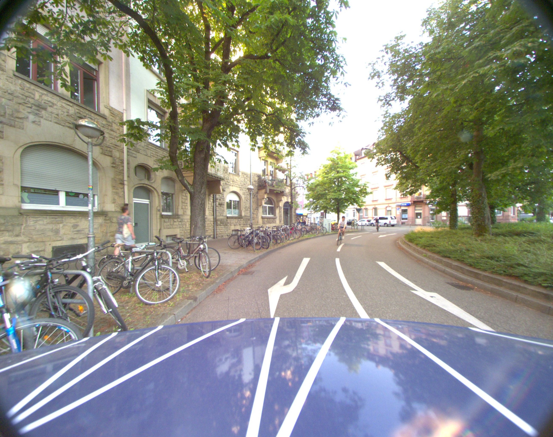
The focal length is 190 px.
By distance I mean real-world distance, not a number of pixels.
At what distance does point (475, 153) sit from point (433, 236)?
4.31 metres

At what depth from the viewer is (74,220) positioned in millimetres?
6314

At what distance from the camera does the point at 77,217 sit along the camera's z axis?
6.33 meters

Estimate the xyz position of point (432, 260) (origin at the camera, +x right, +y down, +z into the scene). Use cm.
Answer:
(549, 139, 689)

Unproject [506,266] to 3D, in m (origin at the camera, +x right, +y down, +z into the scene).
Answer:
(5.81, 1.16, 4.93)

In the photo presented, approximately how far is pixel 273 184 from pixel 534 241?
52.7 ft

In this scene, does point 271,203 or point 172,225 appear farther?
point 271,203

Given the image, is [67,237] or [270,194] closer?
[67,237]

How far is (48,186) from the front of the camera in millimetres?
5915

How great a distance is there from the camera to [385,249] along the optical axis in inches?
427

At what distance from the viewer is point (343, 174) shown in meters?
23.3

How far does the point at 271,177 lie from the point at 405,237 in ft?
39.7

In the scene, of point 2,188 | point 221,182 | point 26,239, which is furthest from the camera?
point 221,182

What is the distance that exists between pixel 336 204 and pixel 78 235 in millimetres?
24125

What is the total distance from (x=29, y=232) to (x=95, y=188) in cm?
237

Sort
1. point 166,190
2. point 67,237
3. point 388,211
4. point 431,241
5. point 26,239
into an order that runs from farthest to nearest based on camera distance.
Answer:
1. point 388,211
2. point 166,190
3. point 431,241
4. point 67,237
5. point 26,239

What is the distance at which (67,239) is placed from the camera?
6.13m

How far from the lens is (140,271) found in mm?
3794

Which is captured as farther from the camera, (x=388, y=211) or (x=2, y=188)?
(x=388, y=211)

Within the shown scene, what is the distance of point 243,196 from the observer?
1681 cm

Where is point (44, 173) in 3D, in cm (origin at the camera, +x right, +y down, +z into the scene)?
(-699, -142, 583)

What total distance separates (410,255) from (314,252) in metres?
4.25

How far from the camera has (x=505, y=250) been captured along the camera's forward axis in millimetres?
6032
